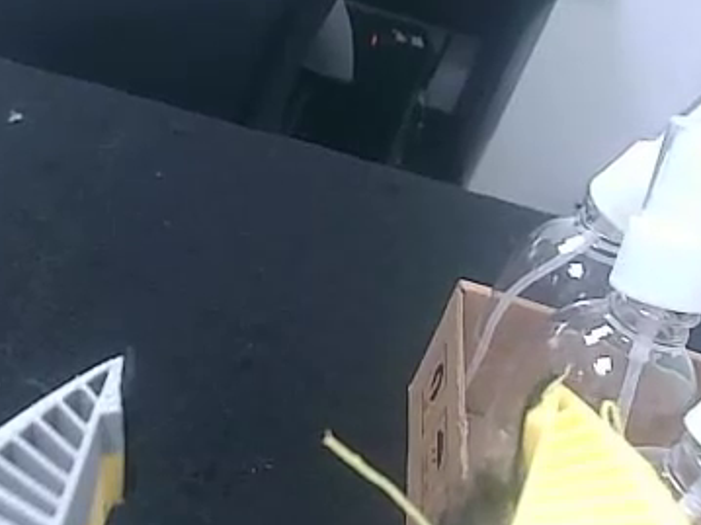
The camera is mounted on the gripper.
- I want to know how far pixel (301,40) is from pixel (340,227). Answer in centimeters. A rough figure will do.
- 39 centimeters
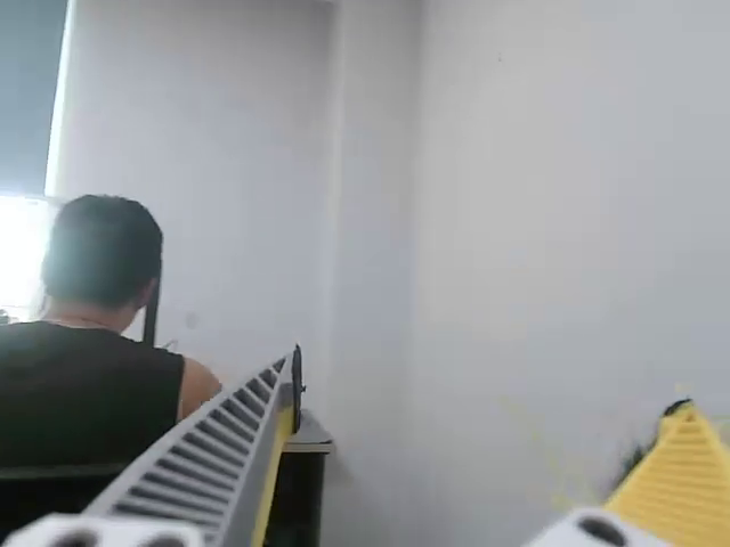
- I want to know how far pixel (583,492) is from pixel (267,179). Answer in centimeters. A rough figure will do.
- 129 centimeters
